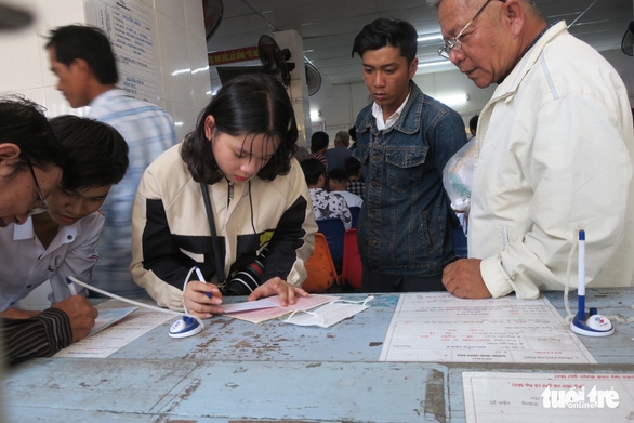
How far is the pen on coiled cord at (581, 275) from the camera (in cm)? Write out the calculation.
Endpoints: (580, 229), (580, 321)
True size ~ 18.3 cm
Size in pixels = 321 - 229 = 92 px
Focal length ~ 470 px
Depth = focal length * true size / size in pixels = 470 * 18.3 / 92 = 93.5 cm
